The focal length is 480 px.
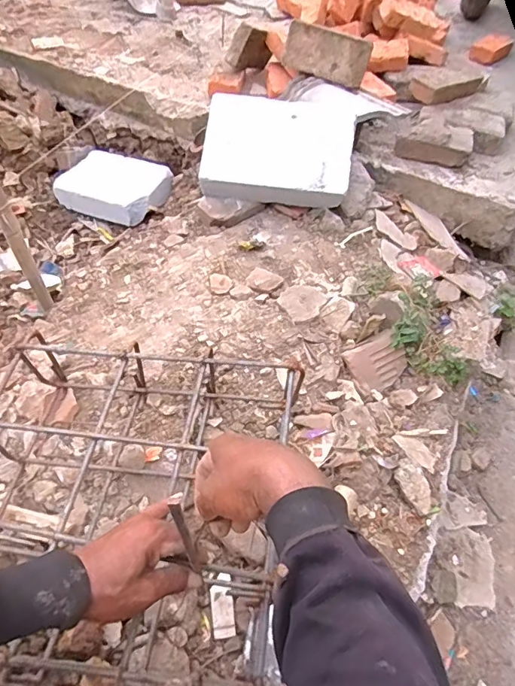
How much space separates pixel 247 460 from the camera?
35.6 centimetres

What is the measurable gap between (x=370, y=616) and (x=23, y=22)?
1999mm

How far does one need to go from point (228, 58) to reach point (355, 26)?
50.0cm

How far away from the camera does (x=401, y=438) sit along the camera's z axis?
807 mm

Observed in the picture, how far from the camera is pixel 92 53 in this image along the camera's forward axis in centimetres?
149.1

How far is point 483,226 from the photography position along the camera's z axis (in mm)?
1172

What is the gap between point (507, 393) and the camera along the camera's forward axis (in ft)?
3.406

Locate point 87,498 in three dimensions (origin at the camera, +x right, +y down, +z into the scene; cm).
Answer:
(-24.2, 22.2, 67.8)

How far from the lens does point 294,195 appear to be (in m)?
1.026

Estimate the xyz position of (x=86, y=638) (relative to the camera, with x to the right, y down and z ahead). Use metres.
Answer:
(-0.197, 0.341, 0.548)

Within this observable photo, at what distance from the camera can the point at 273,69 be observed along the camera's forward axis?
1.392 metres

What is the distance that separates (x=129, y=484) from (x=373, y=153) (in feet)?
3.318

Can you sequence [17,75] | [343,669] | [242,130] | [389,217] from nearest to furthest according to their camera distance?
[343,669]
[242,130]
[389,217]
[17,75]

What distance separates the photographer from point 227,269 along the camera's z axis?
3.100ft

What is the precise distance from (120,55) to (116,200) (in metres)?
0.531

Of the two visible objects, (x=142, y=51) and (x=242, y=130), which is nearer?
(x=242, y=130)

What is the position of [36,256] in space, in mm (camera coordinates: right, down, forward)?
(-608, -239, 1306)

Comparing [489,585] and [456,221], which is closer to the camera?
[489,585]

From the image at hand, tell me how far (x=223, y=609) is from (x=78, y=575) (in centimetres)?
29.1

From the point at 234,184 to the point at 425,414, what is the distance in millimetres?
608

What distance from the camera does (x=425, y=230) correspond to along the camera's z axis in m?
1.095

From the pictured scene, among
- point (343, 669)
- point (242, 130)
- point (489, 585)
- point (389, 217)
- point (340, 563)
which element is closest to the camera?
point (343, 669)

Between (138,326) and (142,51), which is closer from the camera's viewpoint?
(138,326)
